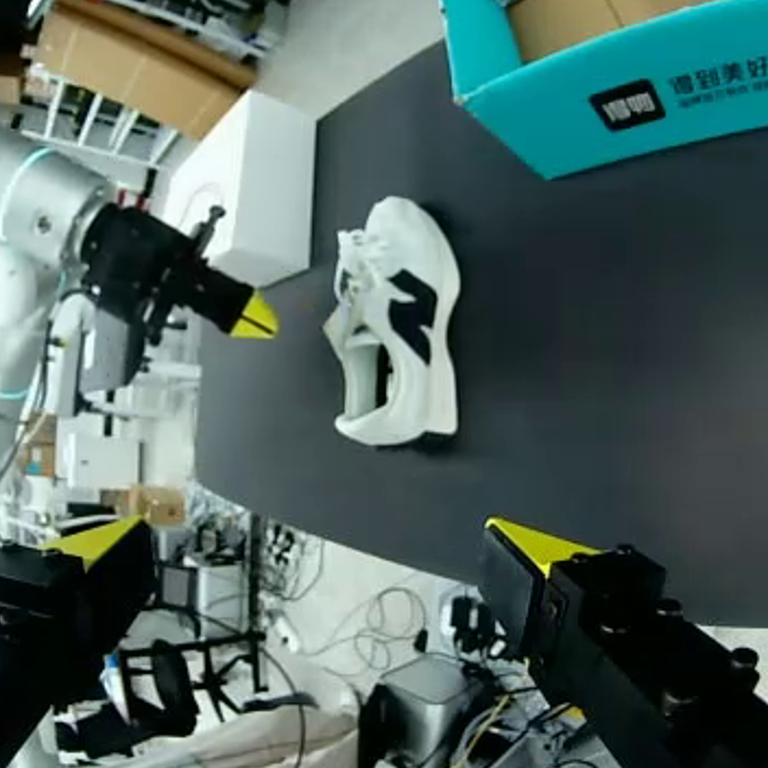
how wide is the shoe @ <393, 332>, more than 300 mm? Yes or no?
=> no
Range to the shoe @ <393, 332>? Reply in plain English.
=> From the viewpoint of this photo, the shoe @ <393, 332> is 445 mm away.
